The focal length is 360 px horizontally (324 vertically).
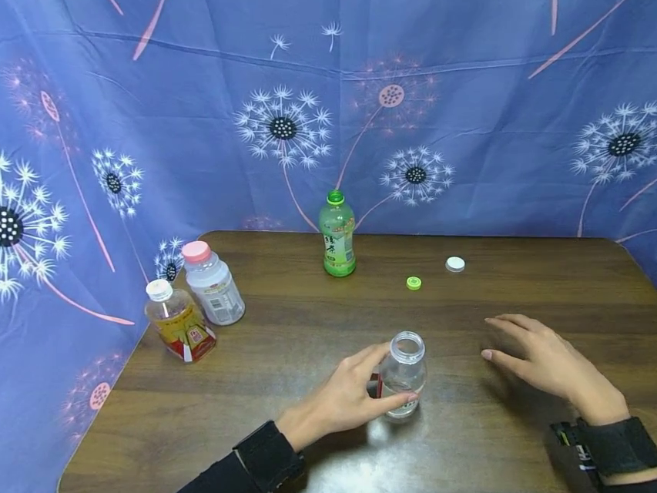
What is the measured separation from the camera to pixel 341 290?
0.715 metres

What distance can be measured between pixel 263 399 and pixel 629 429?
468 millimetres

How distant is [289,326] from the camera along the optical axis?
650mm

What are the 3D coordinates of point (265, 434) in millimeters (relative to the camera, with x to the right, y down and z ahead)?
(-70, 236, 407)

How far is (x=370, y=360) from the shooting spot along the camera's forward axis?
44.3 cm

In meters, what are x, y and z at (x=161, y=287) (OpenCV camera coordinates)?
(-0.230, 0.062, 0.512)

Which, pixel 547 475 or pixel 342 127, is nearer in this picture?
pixel 547 475

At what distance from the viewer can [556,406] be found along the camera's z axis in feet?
1.699

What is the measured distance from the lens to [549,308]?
0.647 metres

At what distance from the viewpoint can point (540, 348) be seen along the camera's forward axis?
436 millimetres

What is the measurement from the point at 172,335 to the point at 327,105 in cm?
47.7

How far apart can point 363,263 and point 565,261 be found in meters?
0.441

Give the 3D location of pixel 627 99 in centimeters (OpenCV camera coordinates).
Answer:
(49.1, -26.7, 55.4)

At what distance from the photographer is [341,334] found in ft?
2.070

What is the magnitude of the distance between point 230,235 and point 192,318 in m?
0.358

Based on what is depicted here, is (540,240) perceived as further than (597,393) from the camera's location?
Yes

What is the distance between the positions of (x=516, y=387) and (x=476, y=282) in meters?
0.235

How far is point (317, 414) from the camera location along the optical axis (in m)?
0.419

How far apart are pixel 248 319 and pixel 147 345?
173mm

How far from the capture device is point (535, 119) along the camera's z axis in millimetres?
589

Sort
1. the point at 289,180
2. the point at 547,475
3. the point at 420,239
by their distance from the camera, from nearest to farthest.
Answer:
the point at 547,475 < the point at 289,180 < the point at 420,239

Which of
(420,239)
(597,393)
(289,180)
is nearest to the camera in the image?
(597,393)

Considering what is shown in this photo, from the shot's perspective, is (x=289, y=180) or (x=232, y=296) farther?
(x=289, y=180)
